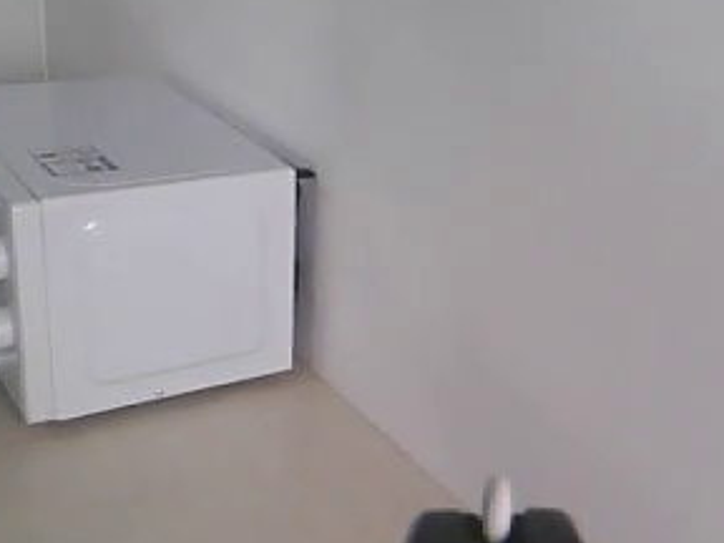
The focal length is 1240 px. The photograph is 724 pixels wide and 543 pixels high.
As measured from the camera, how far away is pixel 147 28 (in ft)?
5.464

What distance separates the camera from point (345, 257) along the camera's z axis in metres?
1.304

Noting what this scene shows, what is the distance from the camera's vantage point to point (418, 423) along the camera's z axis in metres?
1.236

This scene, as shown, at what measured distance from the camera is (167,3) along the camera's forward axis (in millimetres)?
1583

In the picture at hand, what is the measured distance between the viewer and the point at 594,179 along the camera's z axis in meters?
0.909

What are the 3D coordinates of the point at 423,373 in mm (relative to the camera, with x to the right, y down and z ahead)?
(60, 99, 1204)

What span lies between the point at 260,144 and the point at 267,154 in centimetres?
6.4

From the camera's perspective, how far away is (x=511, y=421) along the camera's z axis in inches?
42.53

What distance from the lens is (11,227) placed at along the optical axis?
47.95 inches

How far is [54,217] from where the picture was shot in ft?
4.033

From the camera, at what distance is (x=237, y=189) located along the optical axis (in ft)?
4.256

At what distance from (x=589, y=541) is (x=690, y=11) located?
0.452 meters

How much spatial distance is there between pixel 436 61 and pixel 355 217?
24.0 centimetres

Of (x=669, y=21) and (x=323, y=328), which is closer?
(x=669, y=21)

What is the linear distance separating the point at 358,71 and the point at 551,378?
371 mm

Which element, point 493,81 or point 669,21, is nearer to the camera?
point 669,21

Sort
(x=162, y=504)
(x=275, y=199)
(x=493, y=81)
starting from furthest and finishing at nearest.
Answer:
(x=275, y=199)
(x=162, y=504)
(x=493, y=81)

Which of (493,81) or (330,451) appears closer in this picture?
(493,81)

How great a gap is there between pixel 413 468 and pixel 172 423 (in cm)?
26.6

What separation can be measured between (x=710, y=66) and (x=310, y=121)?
59.6cm

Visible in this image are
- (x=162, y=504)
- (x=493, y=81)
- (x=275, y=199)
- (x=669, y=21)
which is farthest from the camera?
(x=275, y=199)

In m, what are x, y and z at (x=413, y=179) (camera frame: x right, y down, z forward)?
(0.048, -0.085, 1.146)

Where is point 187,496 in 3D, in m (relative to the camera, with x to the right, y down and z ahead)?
(-0.166, 0.215, 1.216)
